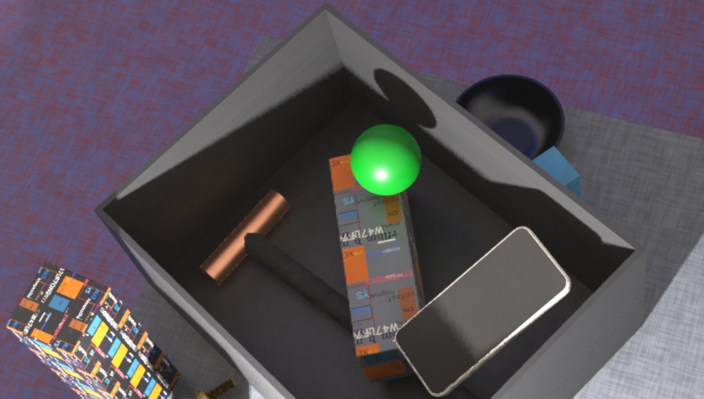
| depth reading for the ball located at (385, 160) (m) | 1.2 |
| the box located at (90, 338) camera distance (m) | 1.1 |
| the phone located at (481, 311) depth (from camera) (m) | 1.2 |
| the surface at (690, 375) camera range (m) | 1.2 |
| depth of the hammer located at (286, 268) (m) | 1.3 |
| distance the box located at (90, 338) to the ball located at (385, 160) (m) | 0.3 |
